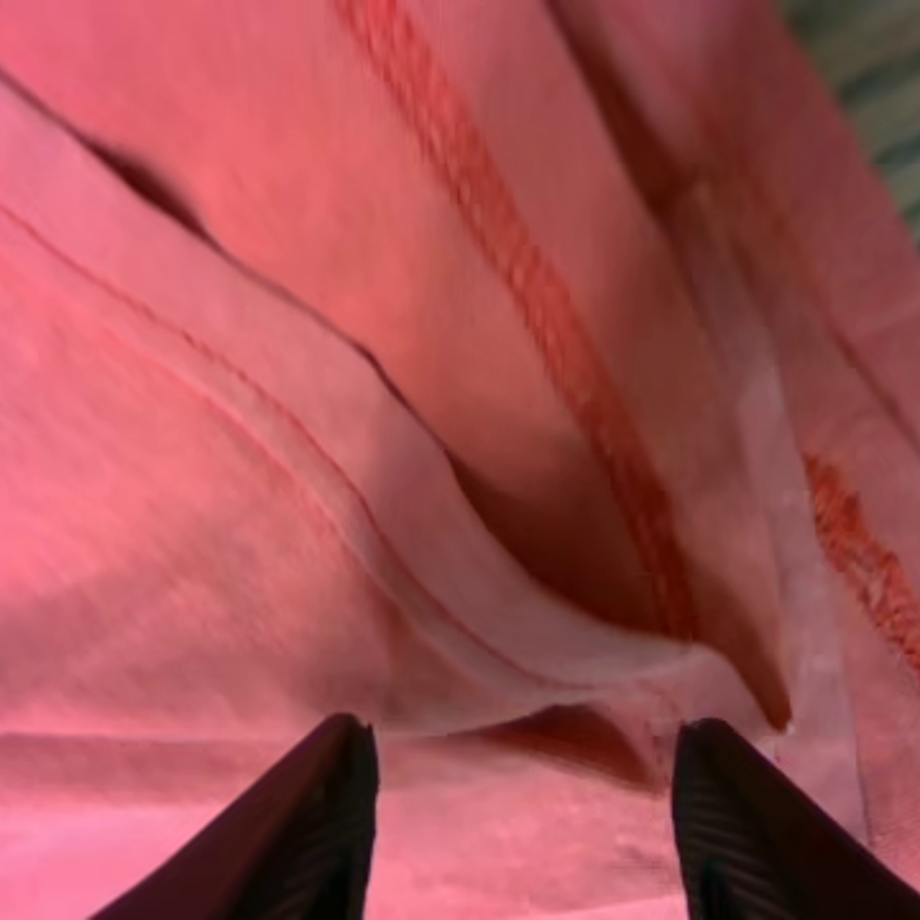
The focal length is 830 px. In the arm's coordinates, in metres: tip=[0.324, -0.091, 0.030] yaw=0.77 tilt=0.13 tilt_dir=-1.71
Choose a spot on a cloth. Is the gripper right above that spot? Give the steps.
Cloth: at (338, 356)
Where the gripper would land: (541, 609)
Offset right in the image ≈ -0.026 m
Offset up in the image ≈ 0.036 m
Image right, in the arm's axes = (cos(yaw), sin(yaw)) = (cos(0.77), sin(0.77)) = (0.718, 0.696)
Image up, in the arm's axes = (-sin(yaw), cos(yaw)) = (-0.696, 0.718)
Move = offset right × image right + offset up × image up = -0.026 × (0.718, 0.696) + 0.036 × (-0.696, 0.718) = (-0.044, 0.008) m
New position = tip + move = (0.324, -0.091) + (-0.044, 0.008) = (0.280, -0.083) m
Distance to move = √((-0.044)² + 0.008²) = 0.045 m
Lined up (within 0.02 m)? 0.045 ≥ 0.02, so no
